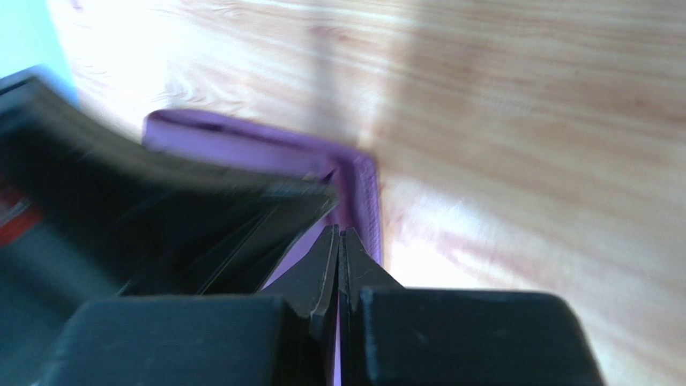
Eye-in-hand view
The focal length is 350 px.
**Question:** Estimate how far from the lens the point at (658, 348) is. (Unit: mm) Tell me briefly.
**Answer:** Roughly 123mm.

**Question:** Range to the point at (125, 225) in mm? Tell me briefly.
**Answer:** Roughly 101mm from the viewpoint.

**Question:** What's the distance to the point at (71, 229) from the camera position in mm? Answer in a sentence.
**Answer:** I'd say 88mm.

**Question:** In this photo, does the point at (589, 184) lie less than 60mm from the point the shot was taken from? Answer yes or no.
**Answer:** No.

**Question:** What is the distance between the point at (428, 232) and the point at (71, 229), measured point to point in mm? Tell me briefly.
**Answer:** Looks like 141mm.

